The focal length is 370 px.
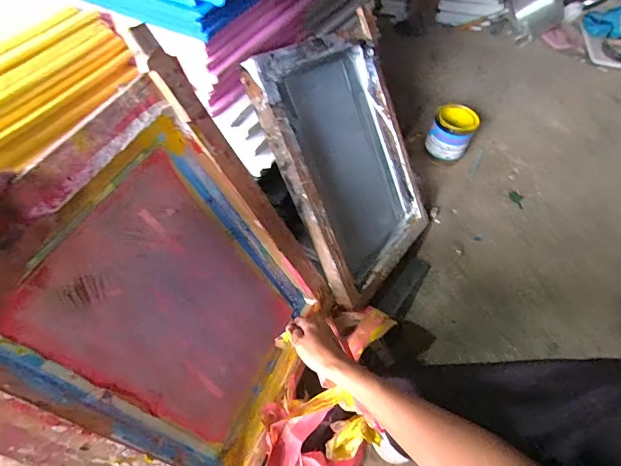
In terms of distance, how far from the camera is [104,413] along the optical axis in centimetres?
38.6

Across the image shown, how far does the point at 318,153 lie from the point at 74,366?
1.601ft

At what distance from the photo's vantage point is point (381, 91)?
2.527 feet

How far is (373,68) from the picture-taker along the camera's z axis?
0.757m

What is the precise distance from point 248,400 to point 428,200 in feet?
2.070

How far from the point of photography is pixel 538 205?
899mm

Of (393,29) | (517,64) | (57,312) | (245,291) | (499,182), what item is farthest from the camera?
(393,29)

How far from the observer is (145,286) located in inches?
16.72

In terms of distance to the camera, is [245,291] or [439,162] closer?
[245,291]

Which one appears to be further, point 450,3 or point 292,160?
point 450,3

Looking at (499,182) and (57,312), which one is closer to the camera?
(57,312)

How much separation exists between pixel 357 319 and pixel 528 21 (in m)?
1.358

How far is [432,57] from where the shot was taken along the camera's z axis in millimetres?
1532

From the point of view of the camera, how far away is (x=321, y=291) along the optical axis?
647 mm

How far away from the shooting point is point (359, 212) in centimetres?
76.0

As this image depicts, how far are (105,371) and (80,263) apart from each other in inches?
4.61

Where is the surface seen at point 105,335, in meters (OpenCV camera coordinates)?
(-0.213, 0.106, 0.389)

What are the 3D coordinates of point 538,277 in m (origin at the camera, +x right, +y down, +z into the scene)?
(0.506, 0.099, 0.829)

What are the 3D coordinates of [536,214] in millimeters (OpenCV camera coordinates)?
(535, -45, 886)

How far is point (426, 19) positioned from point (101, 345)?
163.5cm

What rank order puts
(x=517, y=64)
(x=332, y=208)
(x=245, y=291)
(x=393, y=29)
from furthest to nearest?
(x=393, y=29)
(x=517, y=64)
(x=332, y=208)
(x=245, y=291)

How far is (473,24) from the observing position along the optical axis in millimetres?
1477

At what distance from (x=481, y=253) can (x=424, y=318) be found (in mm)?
219
